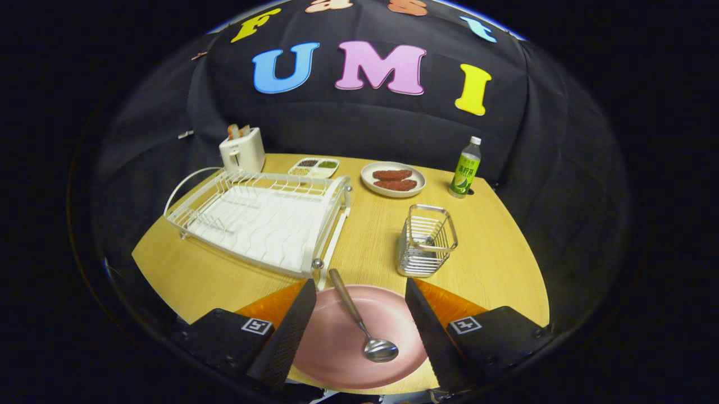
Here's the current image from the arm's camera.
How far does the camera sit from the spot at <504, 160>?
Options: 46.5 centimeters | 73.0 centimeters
73.0 centimeters
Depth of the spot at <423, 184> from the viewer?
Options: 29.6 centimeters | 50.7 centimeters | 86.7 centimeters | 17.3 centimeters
50.7 centimeters
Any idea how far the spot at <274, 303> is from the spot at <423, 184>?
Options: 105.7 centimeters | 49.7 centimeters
49.7 centimeters
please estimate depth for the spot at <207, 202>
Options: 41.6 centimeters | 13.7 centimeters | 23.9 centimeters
41.6 centimeters
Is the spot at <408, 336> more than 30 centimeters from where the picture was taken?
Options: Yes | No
No
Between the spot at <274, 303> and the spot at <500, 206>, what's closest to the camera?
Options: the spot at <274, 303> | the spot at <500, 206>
the spot at <274, 303>
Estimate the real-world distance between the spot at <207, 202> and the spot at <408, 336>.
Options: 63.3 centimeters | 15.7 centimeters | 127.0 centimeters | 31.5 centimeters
63.3 centimeters
